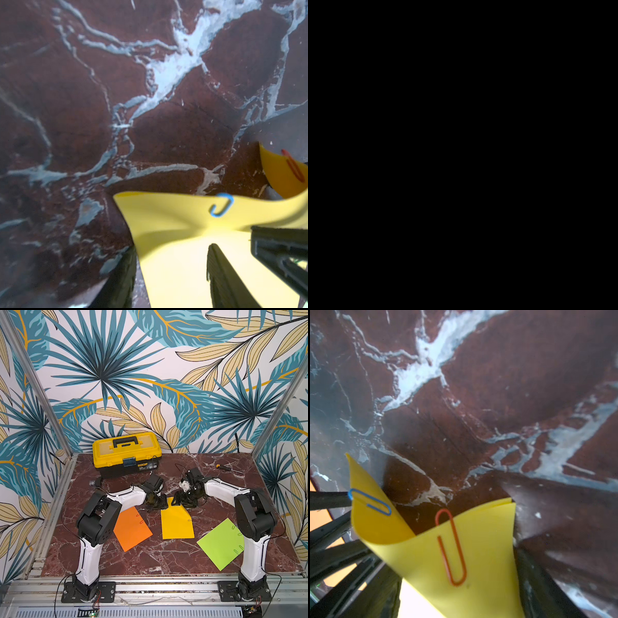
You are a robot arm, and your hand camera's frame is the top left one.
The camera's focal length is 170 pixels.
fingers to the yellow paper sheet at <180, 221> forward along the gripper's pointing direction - 1.2 cm.
